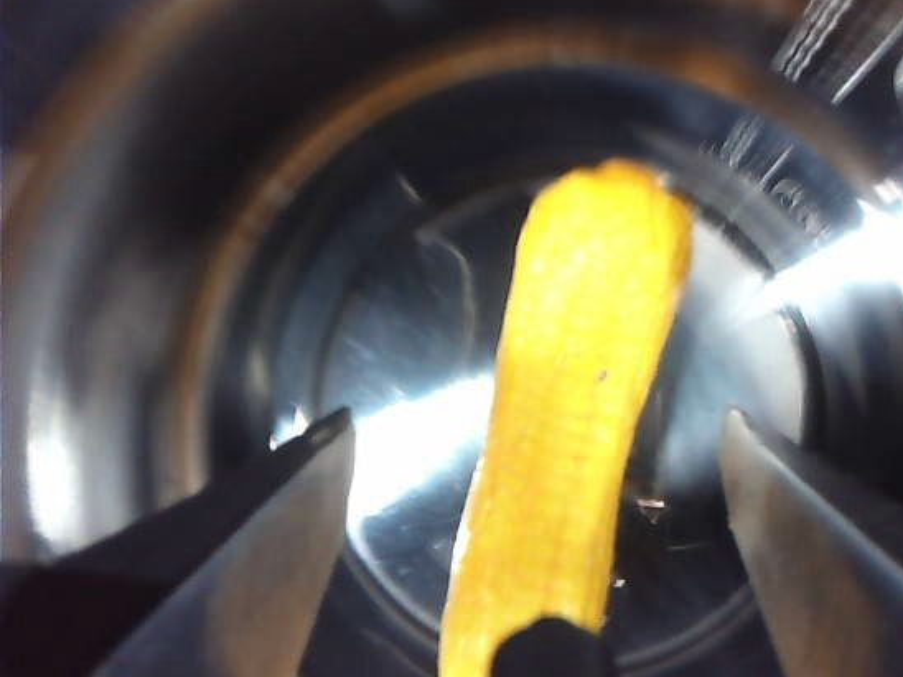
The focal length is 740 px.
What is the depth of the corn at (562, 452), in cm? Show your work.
True size ≈ 9.8 cm
Edges: (527, 623), (623, 160)
Size in the image = √((623 - 527)² + (623 - 160)²) = 473 px
Distance = focal length · true size / size in the image = 740 · 9.8 / 473 = 15.3 cm
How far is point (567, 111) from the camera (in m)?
0.184
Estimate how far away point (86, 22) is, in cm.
12.6
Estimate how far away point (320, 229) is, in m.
0.188
